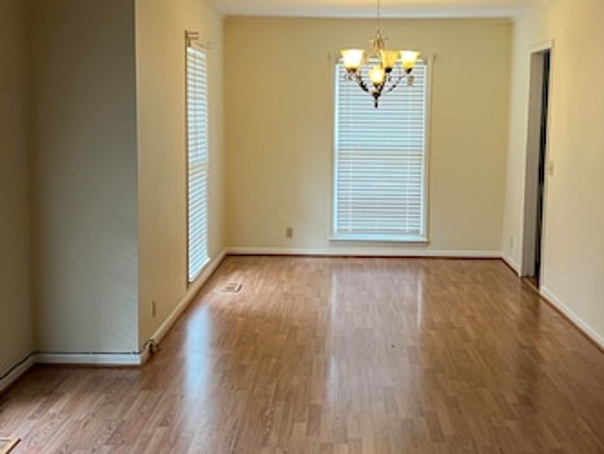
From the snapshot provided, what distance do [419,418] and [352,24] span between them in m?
4.96

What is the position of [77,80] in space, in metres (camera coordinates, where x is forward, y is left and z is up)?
(4.43, 1.29, 0.84)

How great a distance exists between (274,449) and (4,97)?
2328 mm

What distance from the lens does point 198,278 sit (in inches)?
260

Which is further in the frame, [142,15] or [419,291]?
[419,291]

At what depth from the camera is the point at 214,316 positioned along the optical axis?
19.1ft

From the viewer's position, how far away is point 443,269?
758 centimetres

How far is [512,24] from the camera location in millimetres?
7683

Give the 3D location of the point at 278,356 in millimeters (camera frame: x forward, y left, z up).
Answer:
(4880, 145, -817)

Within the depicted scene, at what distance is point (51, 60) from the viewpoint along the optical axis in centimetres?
442

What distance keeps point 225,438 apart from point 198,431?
164 millimetres

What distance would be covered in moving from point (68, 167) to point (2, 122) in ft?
1.60

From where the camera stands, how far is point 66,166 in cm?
450

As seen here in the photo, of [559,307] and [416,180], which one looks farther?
[416,180]

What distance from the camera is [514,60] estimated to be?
767cm

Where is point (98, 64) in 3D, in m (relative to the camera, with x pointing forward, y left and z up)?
(4.41, 1.16, 0.93)

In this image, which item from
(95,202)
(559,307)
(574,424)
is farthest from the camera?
(559,307)

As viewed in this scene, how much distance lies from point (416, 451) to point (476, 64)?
519cm

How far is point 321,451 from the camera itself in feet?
11.6

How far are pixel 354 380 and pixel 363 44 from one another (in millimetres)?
4423

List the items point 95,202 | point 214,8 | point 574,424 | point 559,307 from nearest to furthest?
point 574,424, point 95,202, point 559,307, point 214,8

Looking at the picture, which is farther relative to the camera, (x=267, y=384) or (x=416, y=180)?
(x=416, y=180)

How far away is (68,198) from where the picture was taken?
14.9 ft
